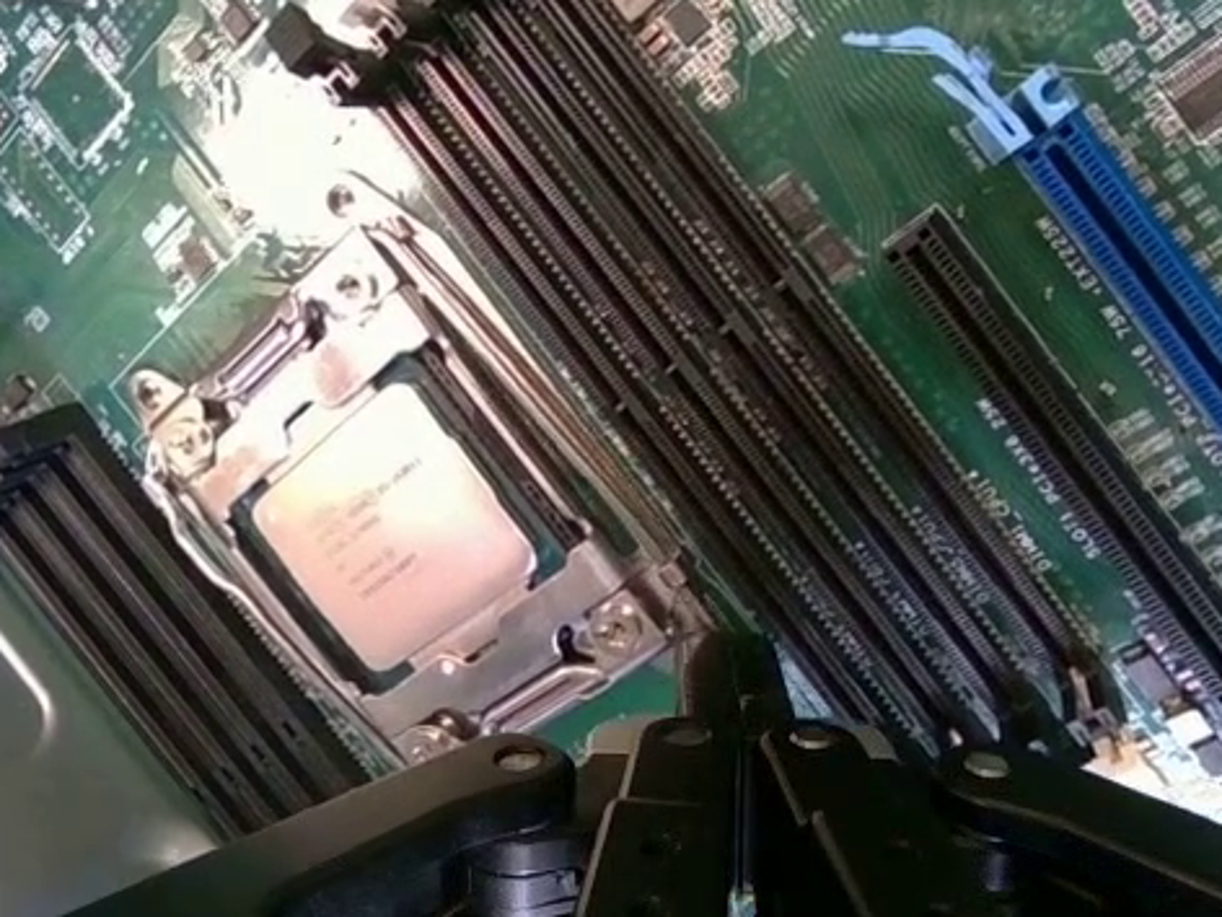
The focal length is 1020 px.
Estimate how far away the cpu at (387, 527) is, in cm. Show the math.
Physical size ≈ 3.9 cm
Edge pixels: (320, 440), (462, 625)
Size in the image = √((462 - 320)² + (625 - 440)²) = 233 px
Depth = focal length × physical size / size in the image = 1020 × 3.9 / 233 = 17.1 cm
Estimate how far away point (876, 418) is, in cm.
14.5
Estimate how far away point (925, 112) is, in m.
0.136
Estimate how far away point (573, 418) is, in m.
0.159
